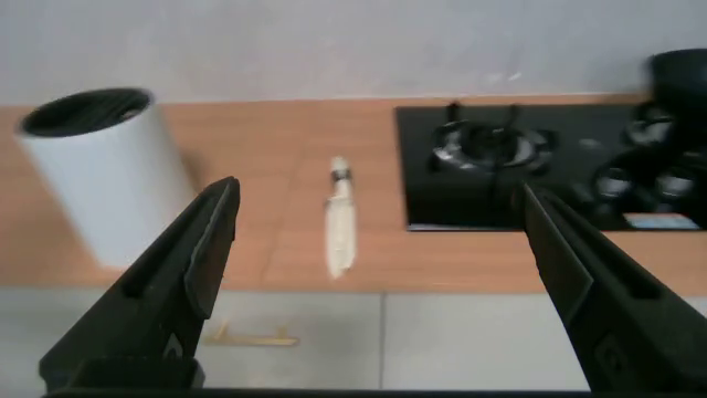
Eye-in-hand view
How wide is the knife, so I know how far to open the claw, in millimetres? -> 46 millimeters
For the knife and the holder, whose distance to the camera is larger? -> the knife
The holder from the knife, distance, in millimetres? -> 298 millimeters
